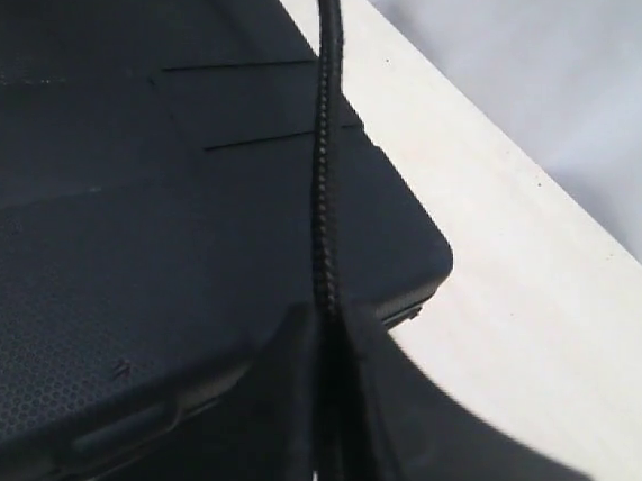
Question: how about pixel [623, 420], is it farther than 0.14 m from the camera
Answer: yes

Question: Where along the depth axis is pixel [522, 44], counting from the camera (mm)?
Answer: ~401 mm

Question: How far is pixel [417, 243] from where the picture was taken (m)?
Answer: ~0.207 m

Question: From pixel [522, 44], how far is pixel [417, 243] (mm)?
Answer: ~265 mm

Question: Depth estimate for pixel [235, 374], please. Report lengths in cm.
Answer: ~14.9 cm

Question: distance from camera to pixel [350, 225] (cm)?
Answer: ~19.5 cm

